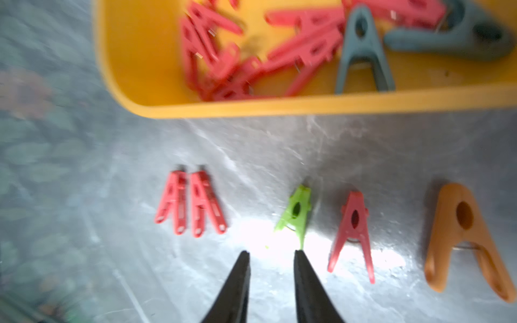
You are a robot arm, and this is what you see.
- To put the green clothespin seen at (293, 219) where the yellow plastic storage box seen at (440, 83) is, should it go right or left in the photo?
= right
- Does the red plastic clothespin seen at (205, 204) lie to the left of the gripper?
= yes
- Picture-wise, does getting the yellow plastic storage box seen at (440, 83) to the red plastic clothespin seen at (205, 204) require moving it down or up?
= down
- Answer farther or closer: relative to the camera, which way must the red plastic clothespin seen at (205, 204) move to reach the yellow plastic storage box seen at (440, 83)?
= closer
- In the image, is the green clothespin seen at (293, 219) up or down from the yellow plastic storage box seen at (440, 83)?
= down
